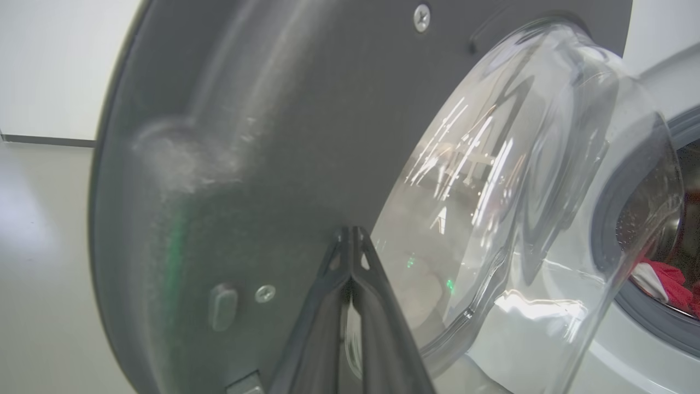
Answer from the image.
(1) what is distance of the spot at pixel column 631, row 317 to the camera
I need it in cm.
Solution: 34.1 cm.
